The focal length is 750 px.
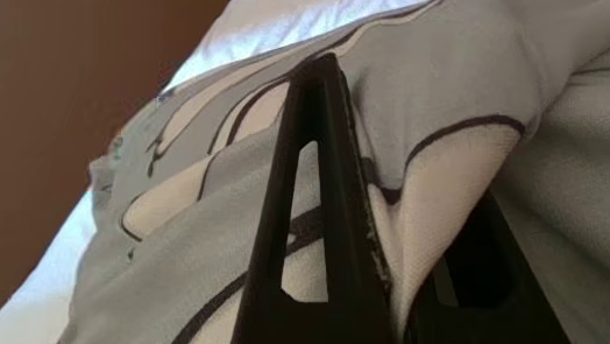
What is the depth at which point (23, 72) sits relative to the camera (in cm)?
175.8

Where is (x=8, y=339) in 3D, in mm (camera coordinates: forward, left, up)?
(786, 306, -171)

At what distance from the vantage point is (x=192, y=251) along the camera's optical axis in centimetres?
14.3

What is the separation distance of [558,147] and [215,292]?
6.3 centimetres

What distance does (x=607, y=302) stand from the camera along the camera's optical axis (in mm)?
121

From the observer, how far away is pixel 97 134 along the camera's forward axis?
1.93 m

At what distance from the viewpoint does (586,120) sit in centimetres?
11.8

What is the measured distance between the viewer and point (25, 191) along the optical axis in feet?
5.79

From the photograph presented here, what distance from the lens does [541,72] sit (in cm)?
11.6

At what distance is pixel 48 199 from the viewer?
5.975 ft

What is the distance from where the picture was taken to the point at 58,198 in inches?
72.60

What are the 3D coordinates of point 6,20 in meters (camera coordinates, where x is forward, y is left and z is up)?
(1.712, 0.695, 0.353)

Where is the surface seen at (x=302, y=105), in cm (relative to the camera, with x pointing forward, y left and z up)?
(12.4, 0.0, 1.1)
